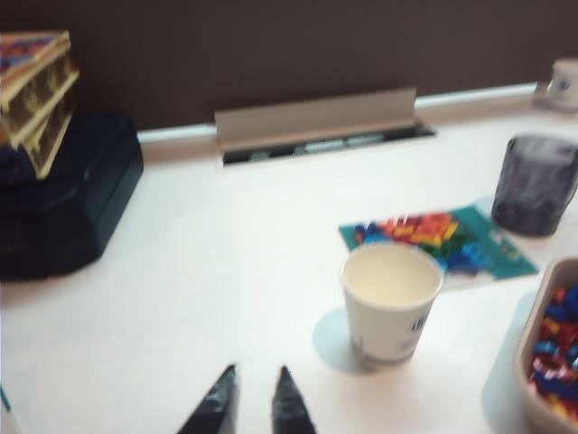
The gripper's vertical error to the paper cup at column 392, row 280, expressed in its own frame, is 137 mm down.
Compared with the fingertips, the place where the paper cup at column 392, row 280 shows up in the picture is higher.
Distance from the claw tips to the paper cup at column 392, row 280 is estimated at 271 mm.
